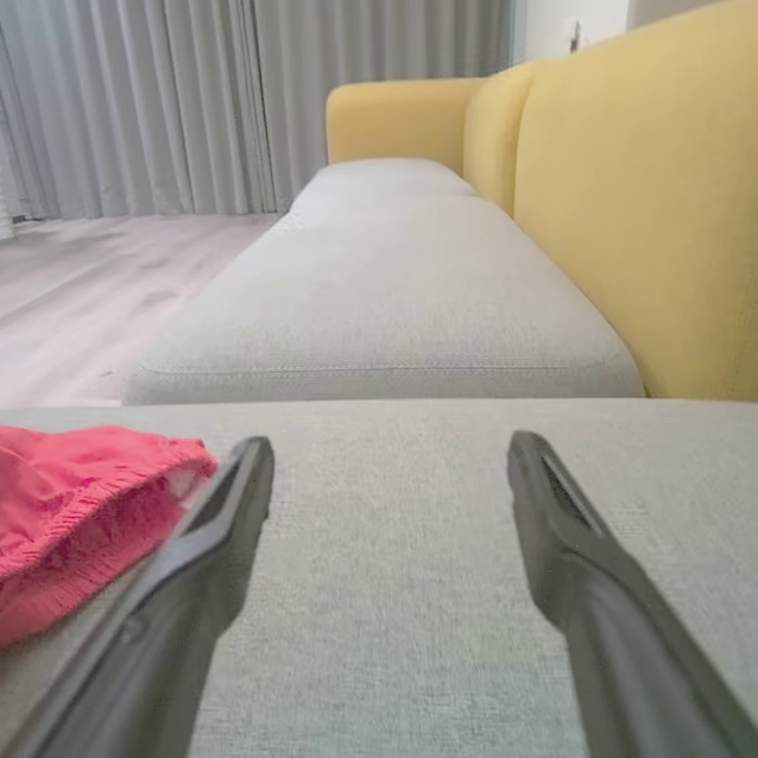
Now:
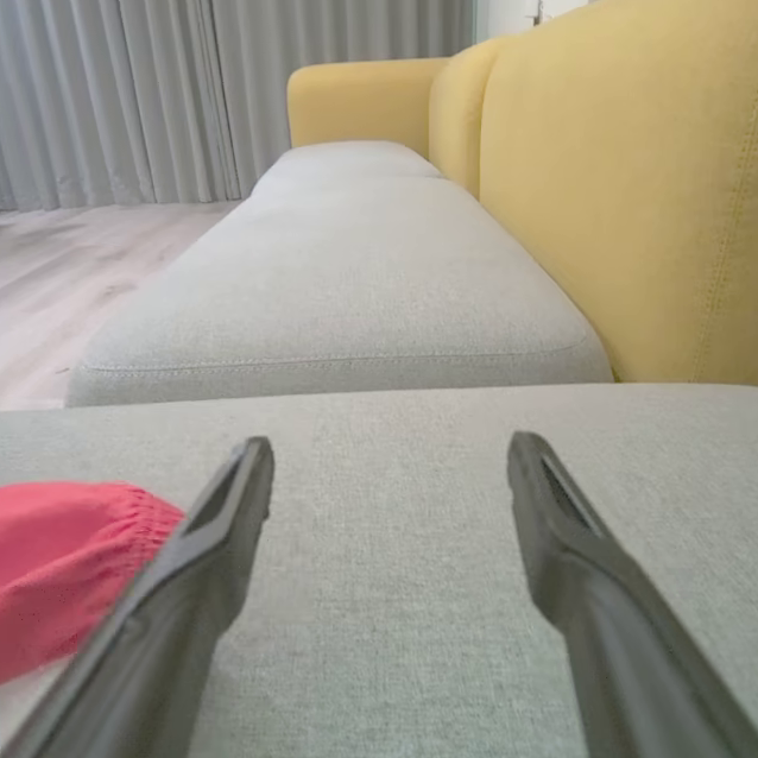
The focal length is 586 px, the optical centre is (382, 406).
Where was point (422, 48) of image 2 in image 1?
[459, 67]
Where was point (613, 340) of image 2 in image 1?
[646, 357]
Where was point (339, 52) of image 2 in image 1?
[377, 70]
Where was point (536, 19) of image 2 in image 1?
[573, 42]
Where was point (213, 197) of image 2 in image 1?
[249, 210]
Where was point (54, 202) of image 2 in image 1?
[96, 211]
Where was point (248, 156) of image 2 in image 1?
[285, 170]
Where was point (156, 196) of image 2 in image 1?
[194, 207]
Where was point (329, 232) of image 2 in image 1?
[370, 247]
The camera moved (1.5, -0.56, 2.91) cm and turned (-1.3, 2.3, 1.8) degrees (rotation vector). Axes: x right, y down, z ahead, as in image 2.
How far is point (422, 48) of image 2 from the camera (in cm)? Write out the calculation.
Match in image 1: (459, 67)
Lens distortion: small
Corrected for the turn = (459, 67) rotated by (1.3, -2.3, -1.8) degrees = (425, 49)
Parallax in x = 425 - 422 = 3 px, too small to triangulate
Depth by eye: about 318.1 cm
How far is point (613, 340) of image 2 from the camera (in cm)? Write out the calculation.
Match in image 1: (646, 357)
Lens distortion: small
Corrected for the turn = (646, 357) rotated by (1.3, -2.3, -1.8) degrees = (617, 337)
Parallax in x = 617 - 613 = 4 px, too small to triangulate
Depth by eye: about 63.8 cm
